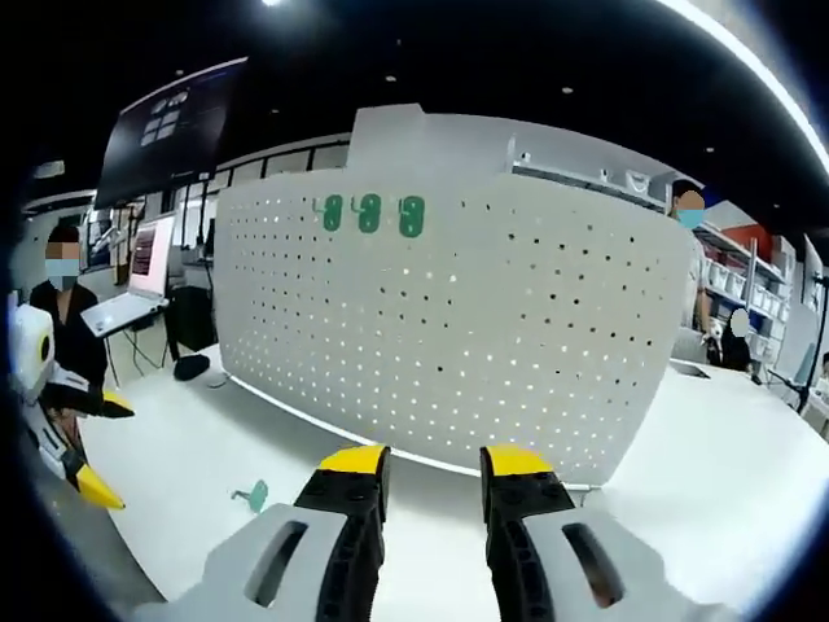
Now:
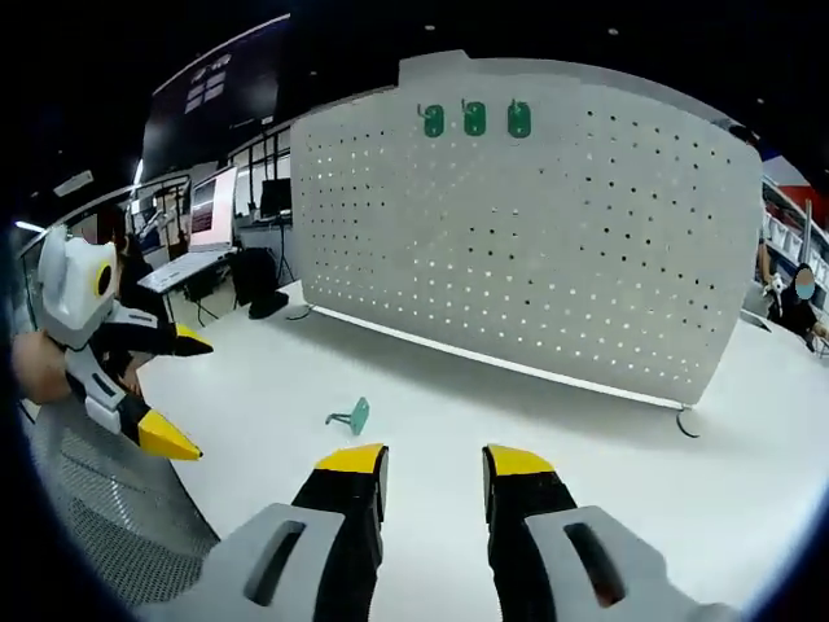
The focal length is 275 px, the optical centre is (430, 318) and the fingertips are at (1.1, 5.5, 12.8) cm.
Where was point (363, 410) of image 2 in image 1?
[261, 491]
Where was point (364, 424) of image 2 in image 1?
[262, 503]
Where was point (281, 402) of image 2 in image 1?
[194, 473]
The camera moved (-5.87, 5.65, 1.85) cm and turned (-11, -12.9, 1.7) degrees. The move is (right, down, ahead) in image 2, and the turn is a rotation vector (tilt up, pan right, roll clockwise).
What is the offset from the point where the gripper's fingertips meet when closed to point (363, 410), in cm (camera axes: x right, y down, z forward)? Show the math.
Match in image 1: (261, 491)
Lens distortion: too large to triangulate
Estimated depth ≈ 27.3 cm
Right of the camera ≈ -7.1 cm
Down from the camera ≈ 9.7 cm
From the fingertips = (right, down, depth) − fingertips = (-7.1, 9.7, 27.3) − (1.1, 5.5, 12.8) = (-8.2, 4.2, 14.5) cm
Between the fingers? no
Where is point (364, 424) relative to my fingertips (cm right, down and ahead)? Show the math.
Match in image 1: (262, 503)
Lens distortion: too large to triangulate
Estimated depth ≈ 27.2 cm
Right of the camera ≈ -7.0 cm
Down from the camera ≈ 11.3 cm
From the fingertips = (right, down, depth) − fingertips = (-7.0, 11.3, 27.2) − (1.1, 5.5, 12.8) = (-8.1, 5.8, 14.4) cm
Between the fingers? no
